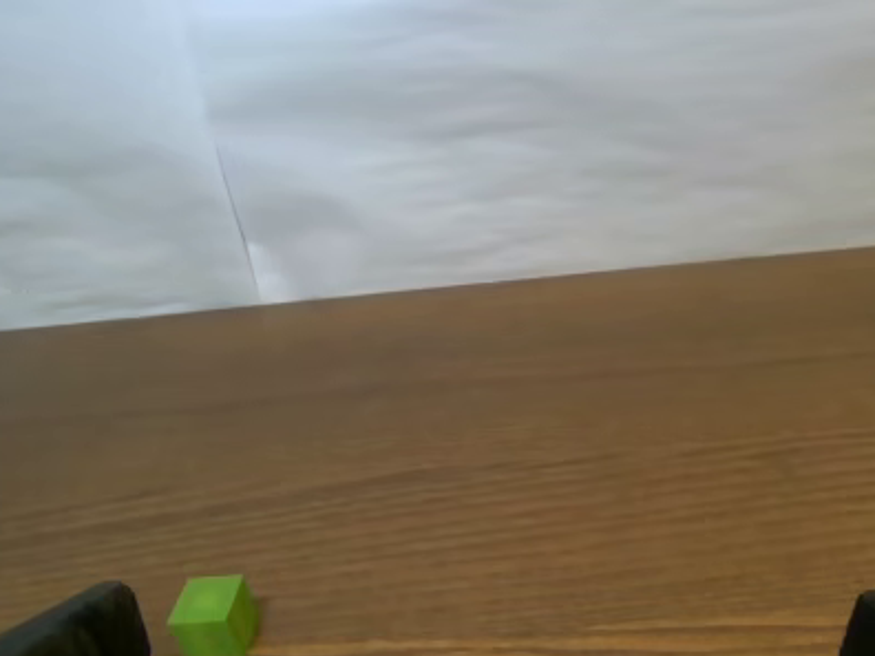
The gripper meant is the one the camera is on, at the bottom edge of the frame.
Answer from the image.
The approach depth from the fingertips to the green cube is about 16.1 cm.
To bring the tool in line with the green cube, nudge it left.
